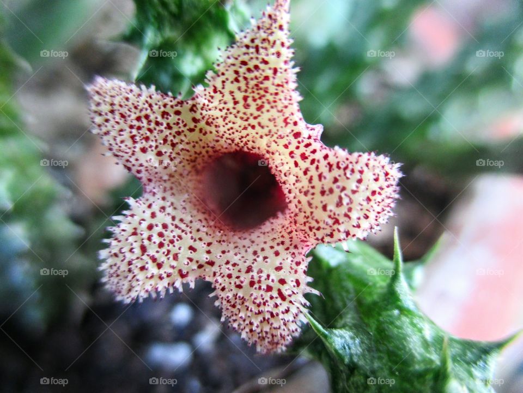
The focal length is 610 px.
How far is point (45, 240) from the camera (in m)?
0.090
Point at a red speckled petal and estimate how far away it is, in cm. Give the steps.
Location: (149, 130)
Edges: (89, 94), (204, 158)
Size in pixels = sqrt((204 - 89)**2 + (158 - 94)**2) = 132 px
True size ~ 1.5 cm
Depth = focal length * true size / size in pixels = 610 * 1.5 / 132 = 6.9 cm
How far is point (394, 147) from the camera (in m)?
0.109
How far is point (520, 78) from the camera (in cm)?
11.1
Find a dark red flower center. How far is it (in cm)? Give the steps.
Location: (242, 190)
Edges: (206, 167), (277, 212)
Size in pixels = sqrt((277 - 206)**2 + (212 - 167)**2) = 84 px
True size ~ 1.1 cm
Depth = focal length * true size / size in pixels = 610 * 1.1 / 84 = 8.0 cm
